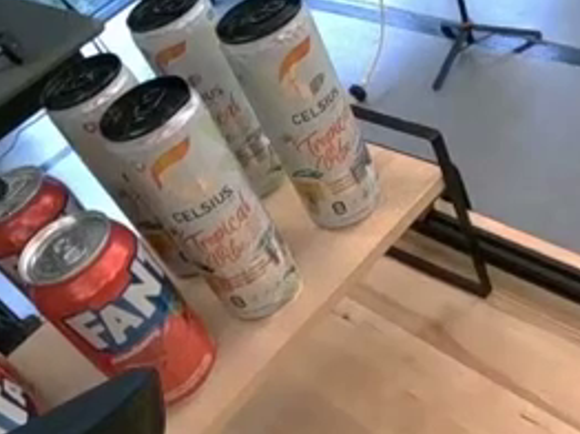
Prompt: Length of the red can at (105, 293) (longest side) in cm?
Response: 12.6 centimetres

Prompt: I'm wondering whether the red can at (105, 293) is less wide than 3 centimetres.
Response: no

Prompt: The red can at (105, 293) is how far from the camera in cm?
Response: 37.4 centimetres

